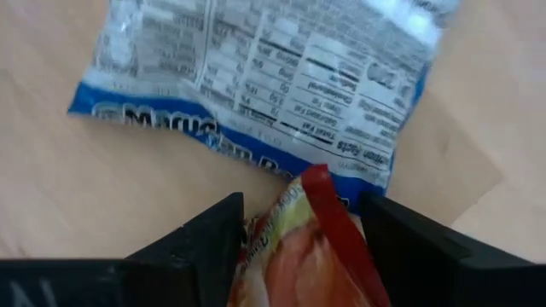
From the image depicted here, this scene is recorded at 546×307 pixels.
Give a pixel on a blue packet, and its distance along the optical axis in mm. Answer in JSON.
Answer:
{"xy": [256, 77], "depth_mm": 87}

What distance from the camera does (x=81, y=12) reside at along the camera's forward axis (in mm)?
126

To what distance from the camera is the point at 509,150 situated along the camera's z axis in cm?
12.0

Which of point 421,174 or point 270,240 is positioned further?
point 421,174

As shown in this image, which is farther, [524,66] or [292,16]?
[524,66]

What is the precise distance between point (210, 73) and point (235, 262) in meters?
0.062

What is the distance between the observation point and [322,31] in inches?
3.23

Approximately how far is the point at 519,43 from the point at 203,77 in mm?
136

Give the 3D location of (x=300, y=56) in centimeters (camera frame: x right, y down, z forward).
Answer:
(0.8, -3.0, 8.4)

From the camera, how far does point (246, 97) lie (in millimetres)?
90

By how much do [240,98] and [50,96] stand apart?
0.099 m

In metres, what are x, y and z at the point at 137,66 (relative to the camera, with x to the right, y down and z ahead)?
(-0.046, -0.030, 0.092)

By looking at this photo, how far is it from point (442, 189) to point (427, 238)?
0.065m

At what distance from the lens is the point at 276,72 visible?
0.086 m

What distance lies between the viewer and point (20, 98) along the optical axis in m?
0.126

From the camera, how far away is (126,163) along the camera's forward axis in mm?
125

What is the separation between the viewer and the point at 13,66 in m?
0.127

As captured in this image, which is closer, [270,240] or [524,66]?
[270,240]
